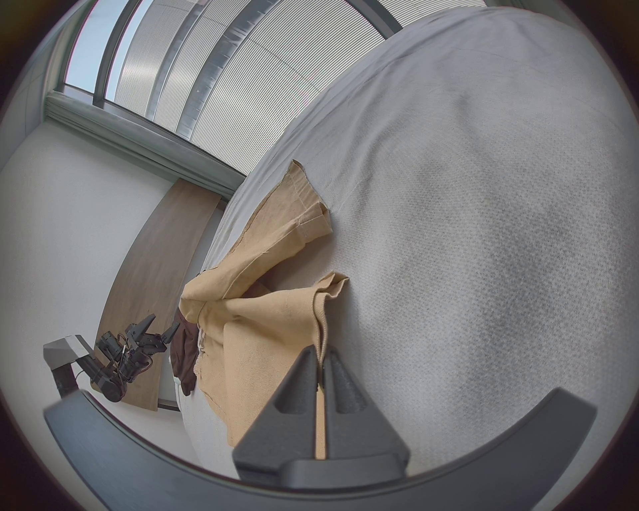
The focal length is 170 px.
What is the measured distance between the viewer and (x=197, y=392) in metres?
0.304

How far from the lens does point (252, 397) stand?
0.343 ft

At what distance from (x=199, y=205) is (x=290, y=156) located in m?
1.116

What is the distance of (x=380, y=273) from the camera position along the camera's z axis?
3.75 inches

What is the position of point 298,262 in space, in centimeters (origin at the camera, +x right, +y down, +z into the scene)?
(-1.9, 0.7, 16.0)

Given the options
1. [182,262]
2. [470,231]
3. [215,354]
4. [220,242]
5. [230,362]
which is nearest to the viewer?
[470,231]

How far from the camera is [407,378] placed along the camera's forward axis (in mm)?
63

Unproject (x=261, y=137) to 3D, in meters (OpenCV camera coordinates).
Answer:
(-0.397, -0.807, 1.011)

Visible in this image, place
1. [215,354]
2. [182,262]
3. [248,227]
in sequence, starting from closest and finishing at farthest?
[215,354] → [248,227] → [182,262]

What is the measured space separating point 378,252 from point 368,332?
0.047 m

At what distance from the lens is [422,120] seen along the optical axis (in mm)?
109

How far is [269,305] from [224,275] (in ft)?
0.238

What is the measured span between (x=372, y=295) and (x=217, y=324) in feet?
0.709

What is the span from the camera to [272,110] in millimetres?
875

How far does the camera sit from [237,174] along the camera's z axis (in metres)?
1.145

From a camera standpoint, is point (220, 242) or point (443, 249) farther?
point (220, 242)

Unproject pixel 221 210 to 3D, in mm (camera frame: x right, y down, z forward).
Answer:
(-773, -356, 1232)

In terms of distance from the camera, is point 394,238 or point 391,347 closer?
point 391,347

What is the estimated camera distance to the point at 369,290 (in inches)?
3.82

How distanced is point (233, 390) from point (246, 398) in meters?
0.020

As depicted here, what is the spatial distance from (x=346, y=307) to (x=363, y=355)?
0.031 meters

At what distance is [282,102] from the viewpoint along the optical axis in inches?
32.89

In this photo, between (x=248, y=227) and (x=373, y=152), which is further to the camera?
(x=248, y=227)
